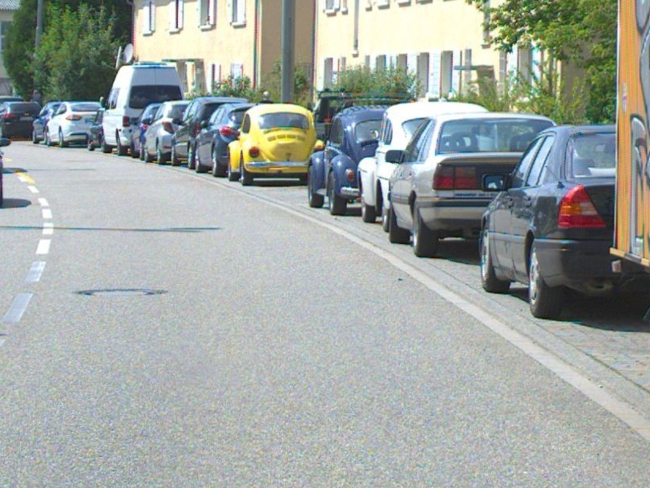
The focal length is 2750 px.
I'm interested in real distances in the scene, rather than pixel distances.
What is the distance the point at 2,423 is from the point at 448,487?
2.82 meters

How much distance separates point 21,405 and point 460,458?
9.50 ft

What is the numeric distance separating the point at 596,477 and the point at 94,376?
461cm

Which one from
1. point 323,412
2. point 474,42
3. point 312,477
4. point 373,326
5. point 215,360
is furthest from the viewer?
point 474,42

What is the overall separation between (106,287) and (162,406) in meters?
8.61

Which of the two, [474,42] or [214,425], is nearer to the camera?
[214,425]

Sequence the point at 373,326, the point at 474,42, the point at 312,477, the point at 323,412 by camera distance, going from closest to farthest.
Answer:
the point at 312,477 < the point at 323,412 < the point at 373,326 < the point at 474,42

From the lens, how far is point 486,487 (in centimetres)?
1106

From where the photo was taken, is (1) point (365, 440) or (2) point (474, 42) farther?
(2) point (474, 42)

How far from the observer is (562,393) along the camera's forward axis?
47.5 feet

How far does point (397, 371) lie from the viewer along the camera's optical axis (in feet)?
51.6

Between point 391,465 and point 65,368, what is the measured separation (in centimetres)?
437

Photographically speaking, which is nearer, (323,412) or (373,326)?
(323,412)

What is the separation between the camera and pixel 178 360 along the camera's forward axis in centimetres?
1624

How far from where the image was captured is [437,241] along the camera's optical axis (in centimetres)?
2898

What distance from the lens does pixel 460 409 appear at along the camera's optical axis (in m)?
13.8

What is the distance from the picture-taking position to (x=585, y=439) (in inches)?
496

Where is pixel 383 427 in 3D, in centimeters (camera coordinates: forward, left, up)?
(1303, -28, -86)

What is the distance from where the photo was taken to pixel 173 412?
13565 millimetres

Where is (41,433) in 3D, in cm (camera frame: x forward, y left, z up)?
(1275, 131, -87)

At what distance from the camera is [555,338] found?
58.9 ft

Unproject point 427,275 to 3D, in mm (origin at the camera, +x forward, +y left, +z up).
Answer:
(24042, -900, -272)

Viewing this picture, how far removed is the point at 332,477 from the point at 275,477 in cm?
24
